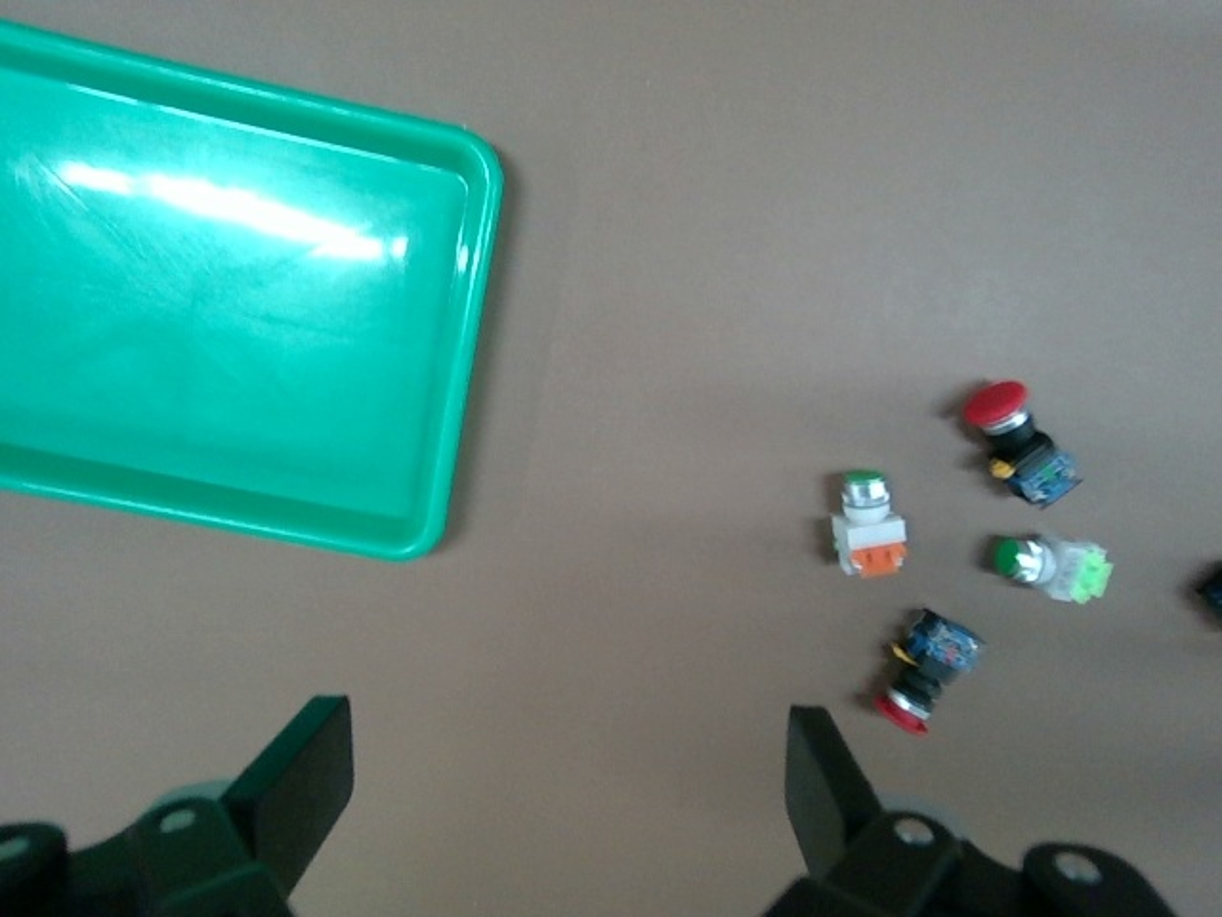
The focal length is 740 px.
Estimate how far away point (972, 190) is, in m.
0.442
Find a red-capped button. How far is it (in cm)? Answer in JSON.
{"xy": [999, 400], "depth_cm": 44.8}
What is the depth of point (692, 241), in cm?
44.1
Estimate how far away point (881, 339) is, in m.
0.460
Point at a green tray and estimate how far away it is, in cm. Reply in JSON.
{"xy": [243, 266], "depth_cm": 42.9}
